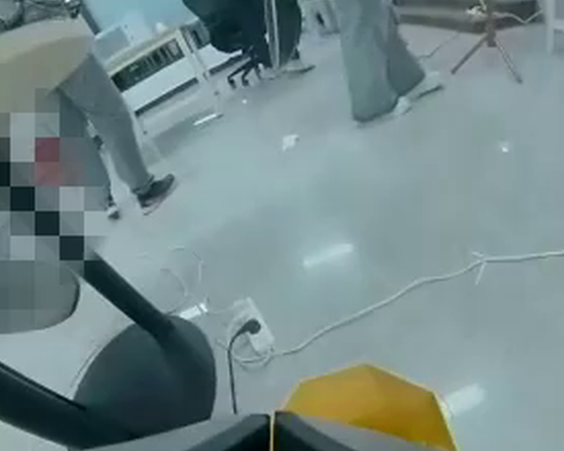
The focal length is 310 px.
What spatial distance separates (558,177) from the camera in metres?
0.786

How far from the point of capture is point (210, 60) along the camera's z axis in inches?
161.22

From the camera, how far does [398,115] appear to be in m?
1.384

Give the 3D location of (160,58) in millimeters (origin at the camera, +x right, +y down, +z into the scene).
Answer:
(-1682, -2395, 4045)

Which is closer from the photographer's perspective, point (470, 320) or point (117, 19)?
point (470, 320)

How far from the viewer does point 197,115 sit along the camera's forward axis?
274.5 cm

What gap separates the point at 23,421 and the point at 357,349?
2.155 feet

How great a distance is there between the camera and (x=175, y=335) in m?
0.873

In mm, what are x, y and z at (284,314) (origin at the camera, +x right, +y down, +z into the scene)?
(6, 237, 802)

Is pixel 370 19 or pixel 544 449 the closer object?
pixel 544 449

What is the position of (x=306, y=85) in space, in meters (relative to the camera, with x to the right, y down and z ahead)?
(0.179, -1.027, 2.205)

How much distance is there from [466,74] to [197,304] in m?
1.757

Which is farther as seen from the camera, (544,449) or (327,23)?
(327,23)

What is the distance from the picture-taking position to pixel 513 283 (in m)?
0.618

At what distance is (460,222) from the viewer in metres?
0.810

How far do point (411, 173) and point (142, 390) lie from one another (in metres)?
1.106

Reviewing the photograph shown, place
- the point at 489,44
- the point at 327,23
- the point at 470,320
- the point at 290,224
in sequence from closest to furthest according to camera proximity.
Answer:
the point at 470,320 → the point at 290,224 → the point at 489,44 → the point at 327,23

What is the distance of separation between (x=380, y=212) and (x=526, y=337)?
547mm

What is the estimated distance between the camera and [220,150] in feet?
6.083

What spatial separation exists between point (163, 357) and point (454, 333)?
77.9 centimetres

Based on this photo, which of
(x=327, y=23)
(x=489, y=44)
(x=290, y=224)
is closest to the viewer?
(x=290, y=224)

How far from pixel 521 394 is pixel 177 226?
135.2 cm

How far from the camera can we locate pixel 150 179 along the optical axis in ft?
5.548
